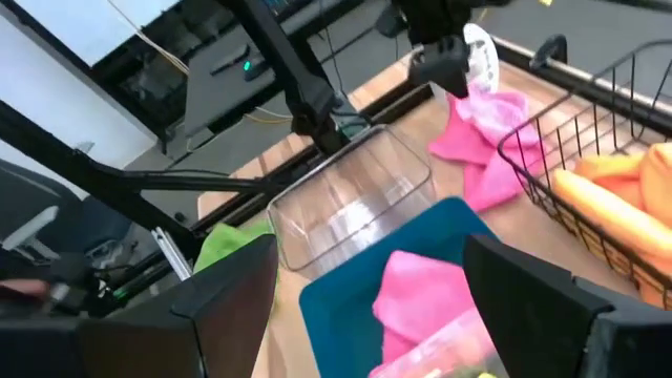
Question: Determine whether the surface at (344, 252) is positioned farther from the camera than the surface at (66, 17). True or false?
Answer: False

Question: Find the distance between the surface at (42, 112) and the camera.
Answer: Approx. 111.6 inches

Question: How far from the surface at (313, 314) is the blue tub at pixel (347, 294)?
Answer: Approx. 2.4 inches

